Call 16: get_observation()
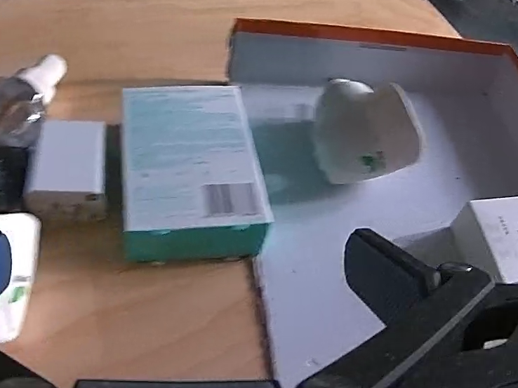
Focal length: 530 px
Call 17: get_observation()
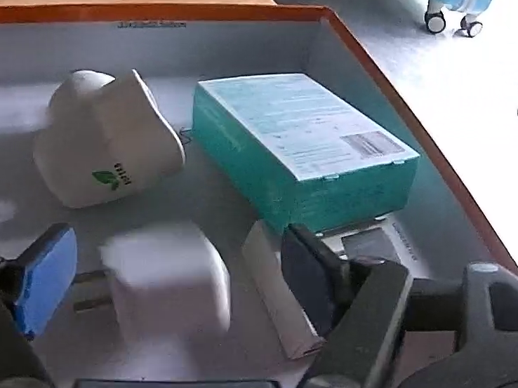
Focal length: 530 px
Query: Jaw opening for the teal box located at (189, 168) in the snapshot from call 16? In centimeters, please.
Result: 7
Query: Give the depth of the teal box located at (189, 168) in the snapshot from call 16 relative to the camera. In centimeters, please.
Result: 26
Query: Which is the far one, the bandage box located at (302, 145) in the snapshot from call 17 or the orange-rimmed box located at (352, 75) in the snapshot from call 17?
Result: orange-rimmed box
